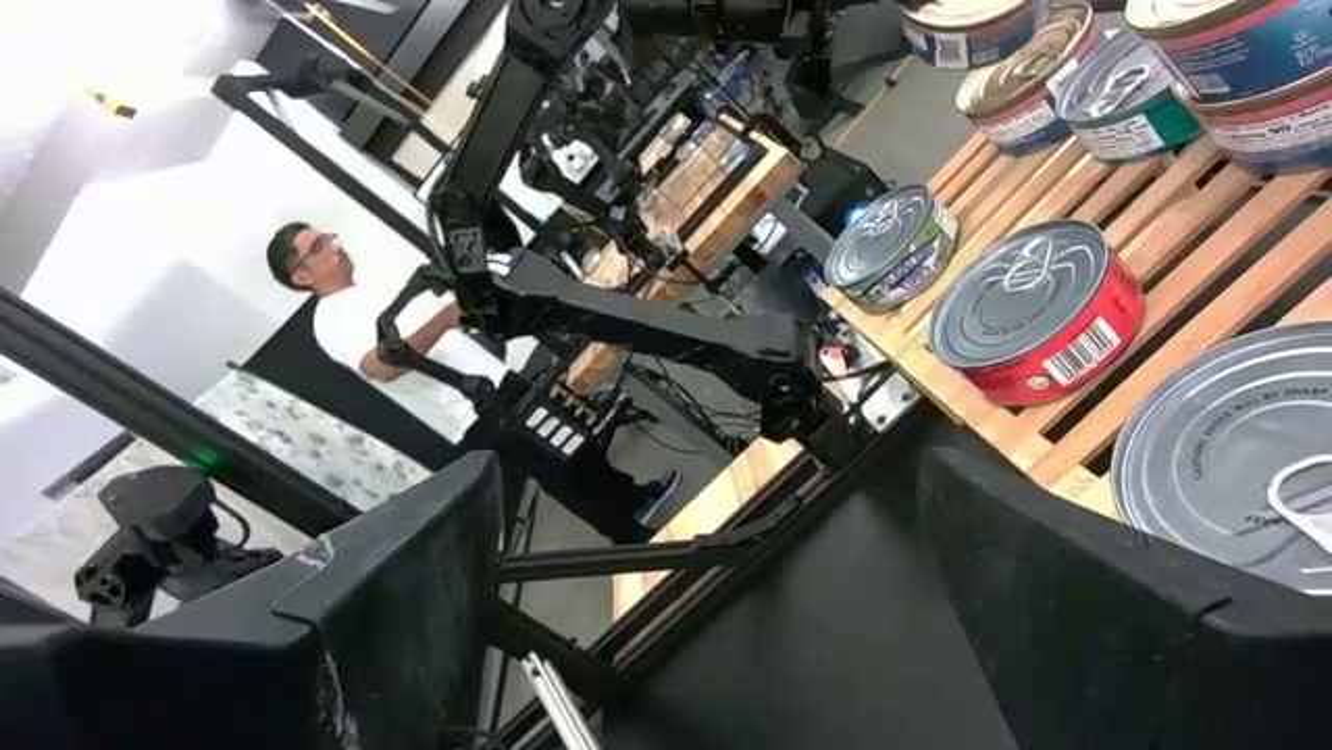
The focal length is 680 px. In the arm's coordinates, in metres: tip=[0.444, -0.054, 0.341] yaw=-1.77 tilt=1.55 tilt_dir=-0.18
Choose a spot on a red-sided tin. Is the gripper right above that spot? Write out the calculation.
Red-sided tin: at (1035, 313)
Spot straight below the gripper: below the picture
Error right in the picture ≈ 0.083 m
Error up in the picture ≈ 0.184 m
Picture right, in the arm's axes = (cos(yaw), sin(yaw)) = (cos(-1.77), sin(-1.77)) = (-0.198, -0.980)
Picture up, in the arm's axes = (-sin(yaw), cos(yaw)) = (0.980, -0.198)
Move = error right × picture right + error up × picture up = 0.083 × (-0.198, -0.980) + 0.184 × (0.980, -0.198) = (0.164, -0.118) m
New position = tip + move = (0.444, -0.054) + (0.164, -0.118) = (0.608, -0.172) m
Distance to move = √(0.164² + (-0.118)²) = 0.202 m
Lined up (within 0.02 m)? 0.202 ≥ 0.02, so no
